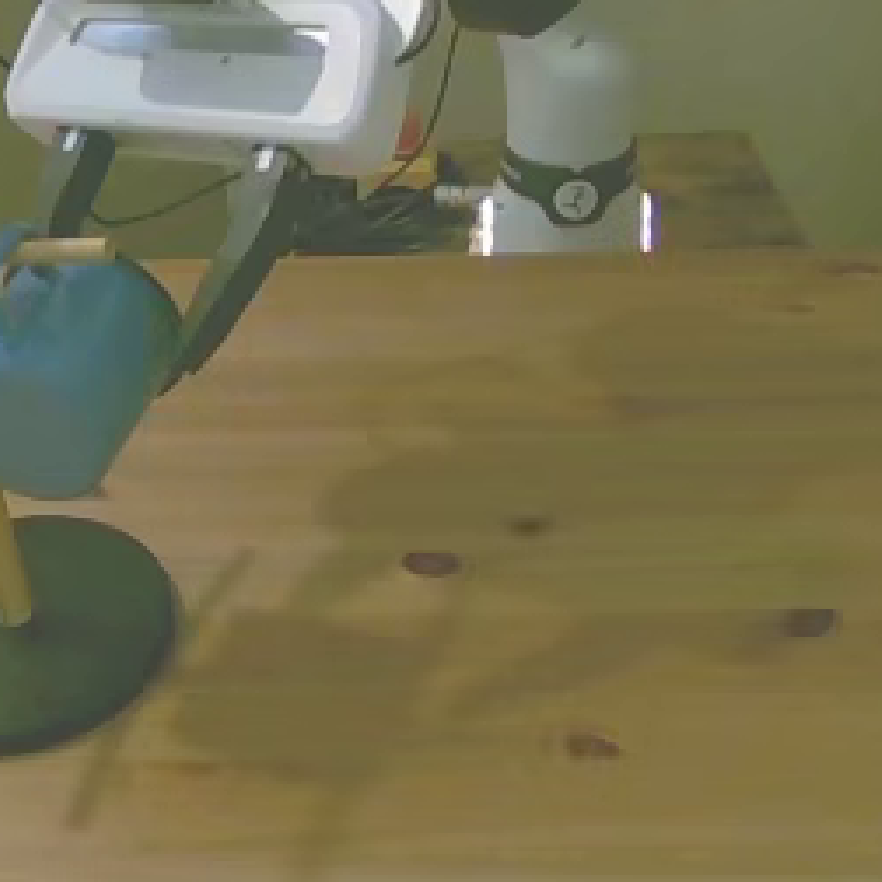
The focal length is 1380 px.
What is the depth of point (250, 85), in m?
0.588
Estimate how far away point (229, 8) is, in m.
0.608
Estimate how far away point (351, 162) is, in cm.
57.5
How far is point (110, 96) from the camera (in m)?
0.620
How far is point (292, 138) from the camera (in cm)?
57.2
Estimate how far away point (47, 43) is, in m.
0.648
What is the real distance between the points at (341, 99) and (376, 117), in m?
0.016
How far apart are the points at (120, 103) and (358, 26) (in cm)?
11.7
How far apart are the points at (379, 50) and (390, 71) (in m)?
0.011
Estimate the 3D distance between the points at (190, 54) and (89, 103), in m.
0.054
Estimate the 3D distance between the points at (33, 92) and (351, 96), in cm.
16.9
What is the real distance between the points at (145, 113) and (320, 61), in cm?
8.6
